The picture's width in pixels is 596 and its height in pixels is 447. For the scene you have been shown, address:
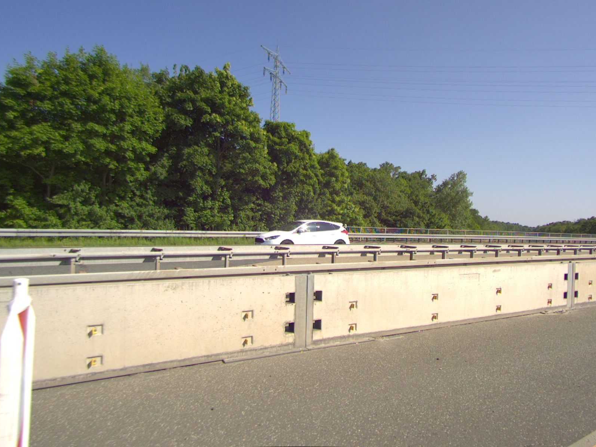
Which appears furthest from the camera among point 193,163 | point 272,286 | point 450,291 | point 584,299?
point 193,163

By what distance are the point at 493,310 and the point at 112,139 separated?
21.8 metres

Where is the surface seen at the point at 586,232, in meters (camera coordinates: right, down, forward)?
(36.19, 1.15, 45.62)

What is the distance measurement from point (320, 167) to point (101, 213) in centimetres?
1611

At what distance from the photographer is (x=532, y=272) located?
6.59 metres

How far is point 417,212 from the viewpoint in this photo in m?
49.7

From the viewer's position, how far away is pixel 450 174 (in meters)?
68.0

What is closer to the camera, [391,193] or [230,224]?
[230,224]

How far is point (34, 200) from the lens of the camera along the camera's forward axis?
1877cm

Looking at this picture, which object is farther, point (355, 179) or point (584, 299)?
point (355, 179)

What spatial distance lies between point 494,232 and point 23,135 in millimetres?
35238

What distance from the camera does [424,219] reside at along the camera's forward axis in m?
50.0

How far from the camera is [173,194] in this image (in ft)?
75.5

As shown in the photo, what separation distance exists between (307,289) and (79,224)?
59.6 ft

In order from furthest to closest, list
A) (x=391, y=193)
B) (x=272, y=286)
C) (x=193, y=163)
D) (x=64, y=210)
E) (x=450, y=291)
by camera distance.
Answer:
(x=391, y=193) → (x=193, y=163) → (x=64, y=210) → (x=450, y=291) → (x=272, y=286)

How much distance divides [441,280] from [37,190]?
23.0m

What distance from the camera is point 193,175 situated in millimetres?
21319

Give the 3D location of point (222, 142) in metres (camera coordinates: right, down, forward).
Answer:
(-4.89, -5.07, 23.98)

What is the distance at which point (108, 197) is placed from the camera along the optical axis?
19.9 m

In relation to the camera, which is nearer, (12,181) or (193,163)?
(12,181)

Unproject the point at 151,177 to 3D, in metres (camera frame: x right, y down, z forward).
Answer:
(-8.41, -2.56, 21.23)

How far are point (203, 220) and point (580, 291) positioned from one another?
2127cm

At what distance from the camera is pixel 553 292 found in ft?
23.0
